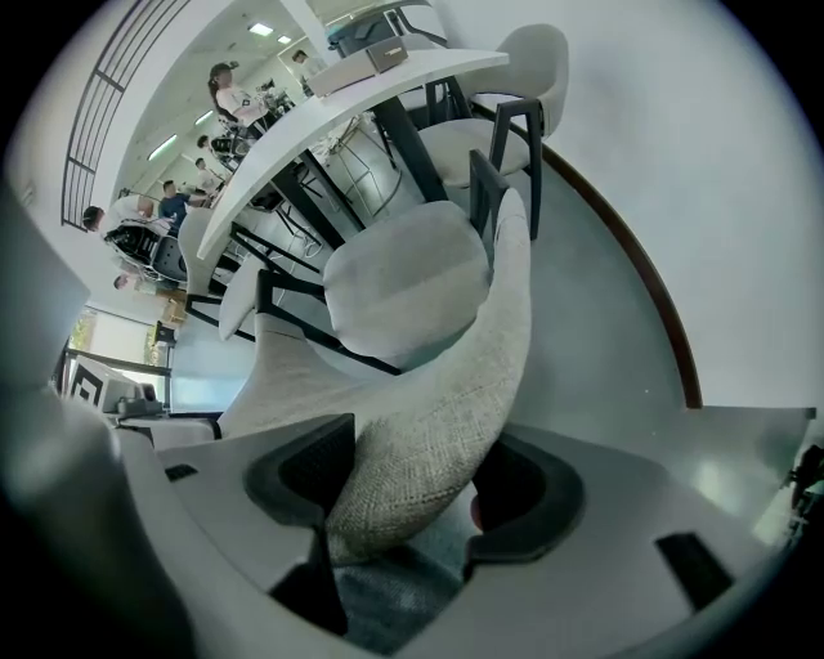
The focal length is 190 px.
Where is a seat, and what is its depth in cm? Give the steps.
Location: (404, 278)
Edge pixels: (334, 330), (482, 243)
Span in the image = sqrt((482 - 334)^2 + (330 - 243)^2) = 172 px
Real span ≈ 42.0 cm
Distance = focal length * real span / span in the image = 190 * 42.0 / 172 = 46.4 cm
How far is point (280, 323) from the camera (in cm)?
27.8
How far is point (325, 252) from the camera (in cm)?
119.2
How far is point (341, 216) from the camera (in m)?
1.221
